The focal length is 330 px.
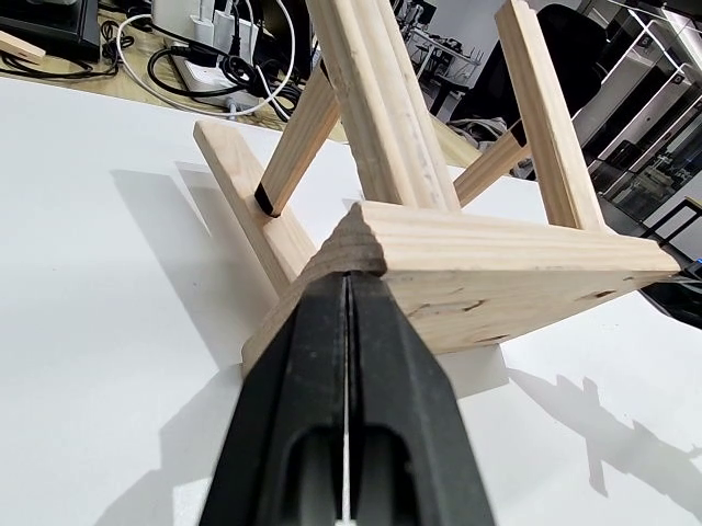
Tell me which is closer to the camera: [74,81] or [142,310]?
[142,310]

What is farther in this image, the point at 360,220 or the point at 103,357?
the point at 103,357

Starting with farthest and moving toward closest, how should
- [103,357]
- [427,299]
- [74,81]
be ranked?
[74,81], [103,357], [427,299]

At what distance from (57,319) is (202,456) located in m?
0.105

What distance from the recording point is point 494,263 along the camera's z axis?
112 millimetres

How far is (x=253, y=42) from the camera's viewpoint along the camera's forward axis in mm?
490

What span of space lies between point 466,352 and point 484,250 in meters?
0.207

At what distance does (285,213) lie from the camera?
0.857ft

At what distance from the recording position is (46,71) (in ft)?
1.128

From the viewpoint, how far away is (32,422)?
0.141 meters

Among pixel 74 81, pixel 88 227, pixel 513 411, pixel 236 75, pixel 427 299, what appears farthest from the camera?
pixel 236 75

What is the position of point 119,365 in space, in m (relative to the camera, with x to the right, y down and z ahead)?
(-0.118, 0.049, 0.171)

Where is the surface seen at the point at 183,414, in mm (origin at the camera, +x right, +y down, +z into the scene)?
(-83, 73, 169)

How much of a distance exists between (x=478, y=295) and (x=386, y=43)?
0.114 m

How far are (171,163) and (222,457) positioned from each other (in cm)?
31.4

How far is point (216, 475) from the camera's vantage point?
0.166ft

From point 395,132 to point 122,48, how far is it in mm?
499

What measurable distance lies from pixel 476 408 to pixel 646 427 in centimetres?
21.5

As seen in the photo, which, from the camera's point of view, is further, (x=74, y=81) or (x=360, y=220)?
(x=74, y=81)

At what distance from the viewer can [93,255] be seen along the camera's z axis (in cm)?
20.8

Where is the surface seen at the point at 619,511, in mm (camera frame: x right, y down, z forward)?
(198, 176, 241)

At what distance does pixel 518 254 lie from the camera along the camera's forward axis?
0.122m

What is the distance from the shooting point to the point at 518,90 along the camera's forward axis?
219 mm
